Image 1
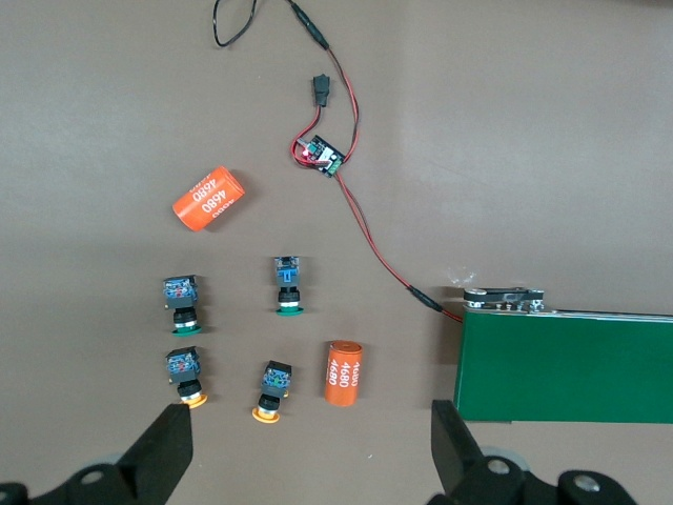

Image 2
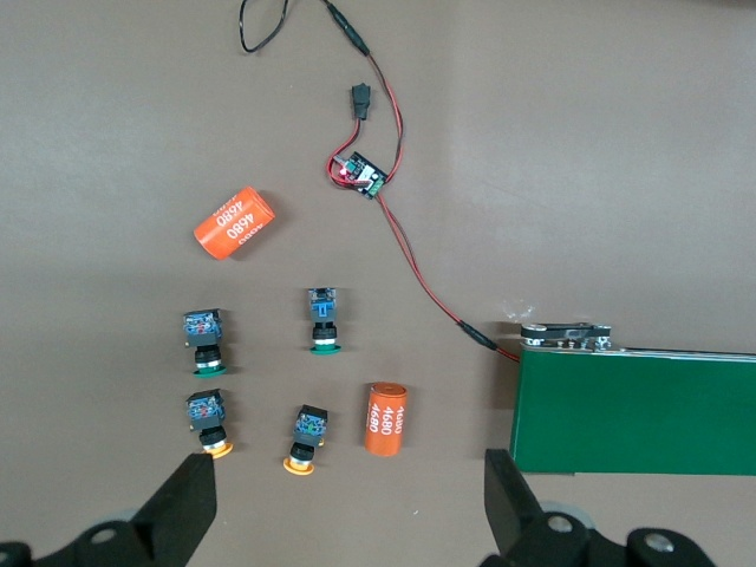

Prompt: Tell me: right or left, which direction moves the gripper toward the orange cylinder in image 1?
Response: Left

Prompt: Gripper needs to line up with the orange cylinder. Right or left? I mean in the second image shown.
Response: Left

